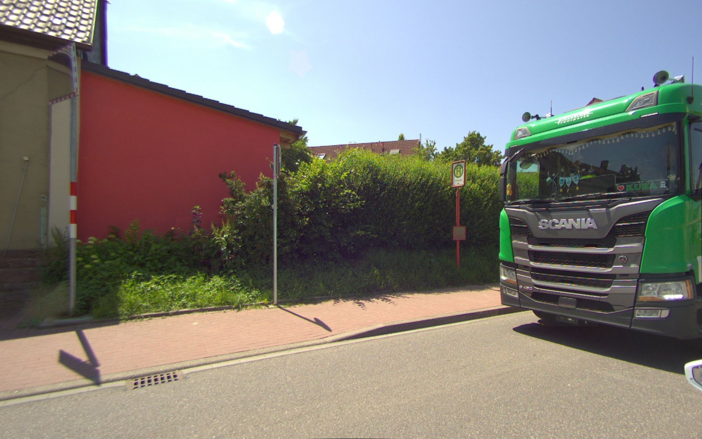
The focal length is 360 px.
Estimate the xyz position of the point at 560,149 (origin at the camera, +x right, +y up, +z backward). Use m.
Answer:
(3.13, 1.06, -5.45)

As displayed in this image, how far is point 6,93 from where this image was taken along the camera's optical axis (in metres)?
6.61

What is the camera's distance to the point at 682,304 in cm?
411

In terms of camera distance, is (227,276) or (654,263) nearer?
(654,263)

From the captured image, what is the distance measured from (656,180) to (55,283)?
29.6ft

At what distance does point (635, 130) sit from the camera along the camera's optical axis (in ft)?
15.0

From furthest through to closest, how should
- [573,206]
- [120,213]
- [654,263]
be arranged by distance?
[120,213], [573,206], [654,263]

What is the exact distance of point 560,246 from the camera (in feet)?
17.4

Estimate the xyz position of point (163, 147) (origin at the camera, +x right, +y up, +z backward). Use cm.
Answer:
(-437, 165, -826)

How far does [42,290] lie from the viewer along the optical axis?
264 inches

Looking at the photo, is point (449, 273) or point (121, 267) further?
point (449, 273)

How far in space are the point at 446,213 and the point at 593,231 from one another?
5.07 metres

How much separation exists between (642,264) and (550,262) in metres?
1.20

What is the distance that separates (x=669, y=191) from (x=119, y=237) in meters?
8.94

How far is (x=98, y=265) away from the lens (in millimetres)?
6170

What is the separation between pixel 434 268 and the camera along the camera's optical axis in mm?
8778

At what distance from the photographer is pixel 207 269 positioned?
23.5ft

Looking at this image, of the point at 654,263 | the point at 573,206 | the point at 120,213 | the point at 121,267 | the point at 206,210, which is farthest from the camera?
the point at 206,210

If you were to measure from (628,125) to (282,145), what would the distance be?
26.2 feet

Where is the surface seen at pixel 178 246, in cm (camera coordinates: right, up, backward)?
(-359, -47, -737)

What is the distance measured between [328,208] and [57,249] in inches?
198

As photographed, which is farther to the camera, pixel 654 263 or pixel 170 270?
pixel 170 270

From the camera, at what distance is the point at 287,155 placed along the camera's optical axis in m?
38.8
